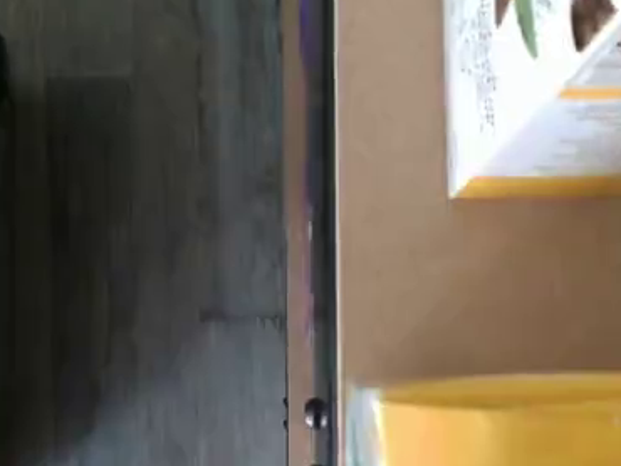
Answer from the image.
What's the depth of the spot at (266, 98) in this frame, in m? 1.016
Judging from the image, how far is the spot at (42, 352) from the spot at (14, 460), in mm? 104
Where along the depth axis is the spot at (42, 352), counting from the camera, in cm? 96.3
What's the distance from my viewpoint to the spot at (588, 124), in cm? 19.3
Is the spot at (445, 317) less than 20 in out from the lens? yes
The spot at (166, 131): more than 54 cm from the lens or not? yes
